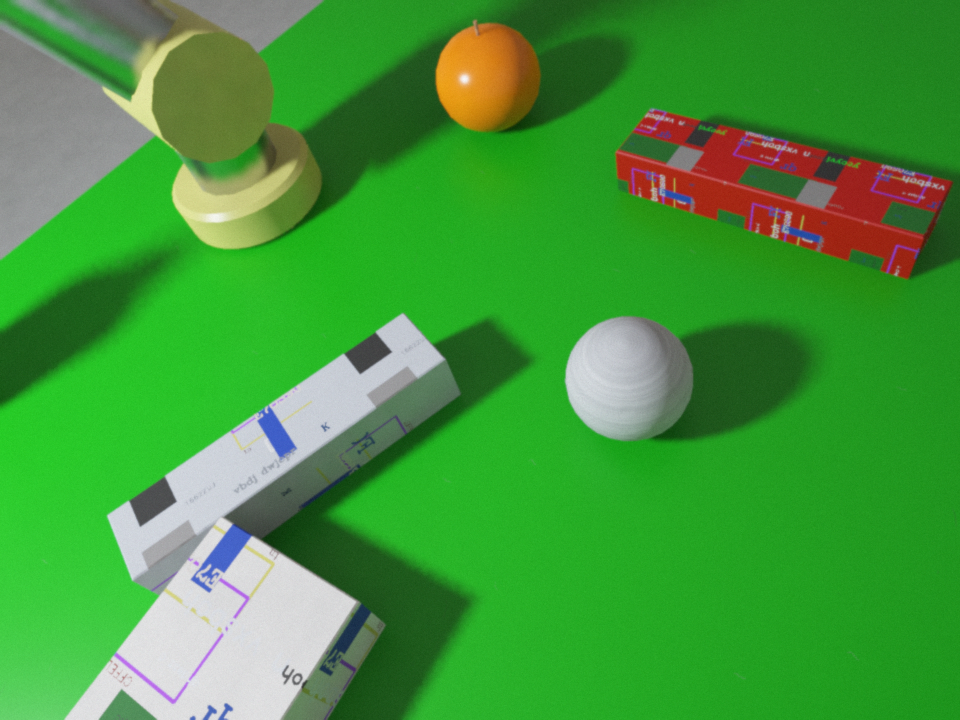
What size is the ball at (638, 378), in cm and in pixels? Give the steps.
Actual size: about 6.0 cm
Edges: (566, 378), (692, 378)
Size in the image = 692 - 566 = 126 px
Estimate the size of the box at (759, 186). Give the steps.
Actual size: about 18.1 cm
Edges: (616, 151), (931, 230)
Size in the image = sqrt((931 - 616)^2 + (230 - 151)^2) = 325 px
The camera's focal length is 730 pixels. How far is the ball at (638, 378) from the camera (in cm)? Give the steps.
Depth = focal length * actual size / size in the image = 730 * 6.0 / 126 = 34.8 cm
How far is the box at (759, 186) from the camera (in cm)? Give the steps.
Depth = focal length * actual size / size in the image = 730 * 18.1 / 325 = 40.7 cm
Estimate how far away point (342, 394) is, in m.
0.394
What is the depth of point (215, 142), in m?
0.468
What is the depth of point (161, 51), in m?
0.424
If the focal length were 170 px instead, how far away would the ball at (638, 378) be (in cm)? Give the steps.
Depth = focal length * actual size / size in the image = 170 * 6.0 / 126 = 8.1 cm
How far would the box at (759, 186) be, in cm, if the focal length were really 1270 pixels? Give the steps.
Depth = focal length * actual size / size in the image = 1270 * 18.1 / 325 = 70.7 cm
